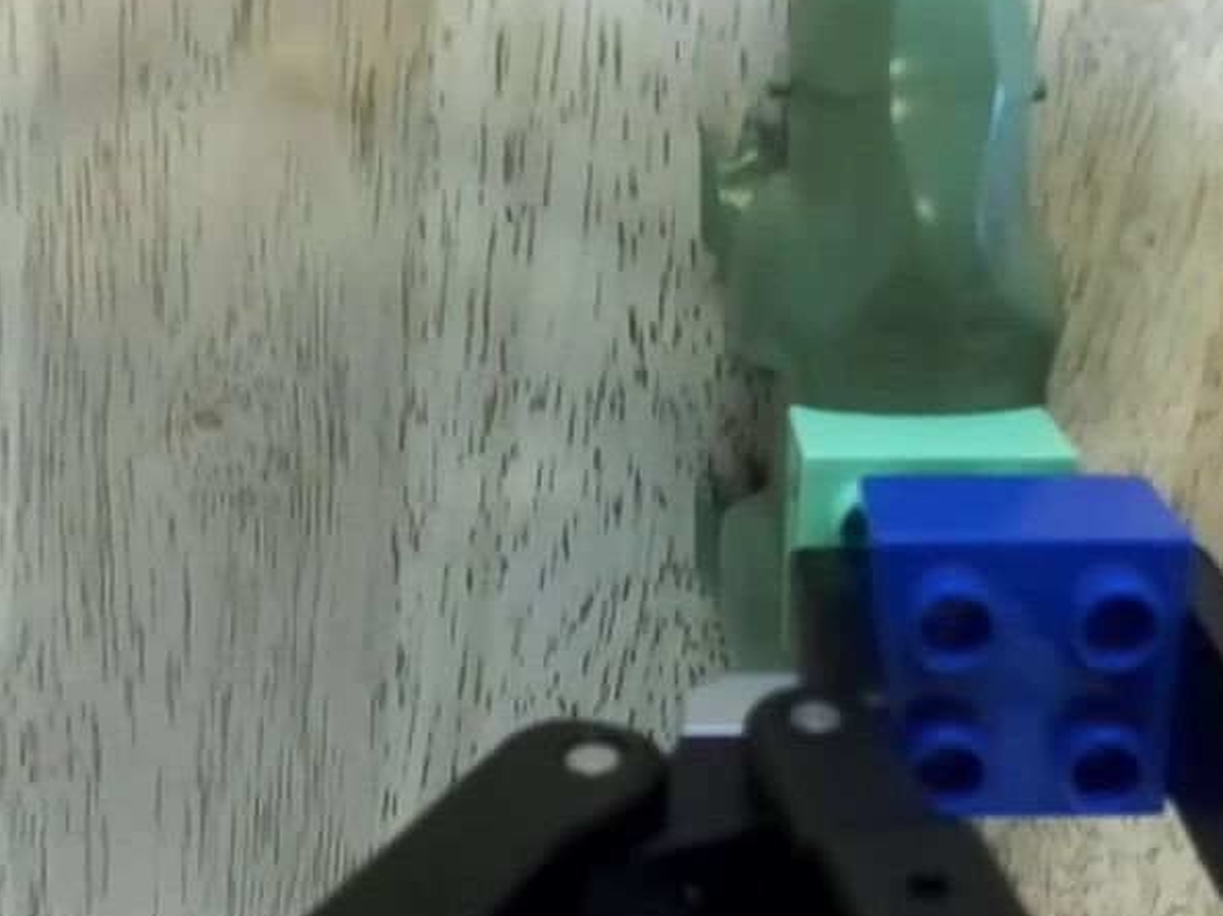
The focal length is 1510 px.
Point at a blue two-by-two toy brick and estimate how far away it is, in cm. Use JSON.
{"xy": [1030, 569], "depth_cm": 14.8}
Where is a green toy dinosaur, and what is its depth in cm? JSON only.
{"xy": [876, 239], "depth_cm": 18.3}
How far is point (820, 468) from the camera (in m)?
0.17
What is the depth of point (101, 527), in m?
0.23
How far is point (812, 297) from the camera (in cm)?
18.8
